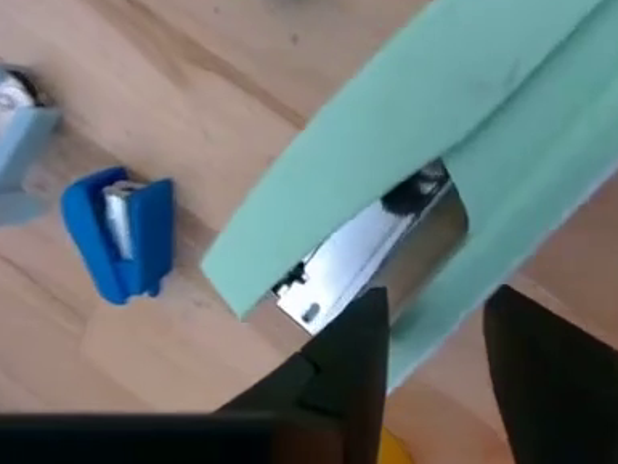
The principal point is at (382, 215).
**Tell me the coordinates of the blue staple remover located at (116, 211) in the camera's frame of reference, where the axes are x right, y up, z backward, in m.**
-0.077, 0.002, -0.149

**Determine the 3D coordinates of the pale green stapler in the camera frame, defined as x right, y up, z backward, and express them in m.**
0.027, 0.026, -0.089

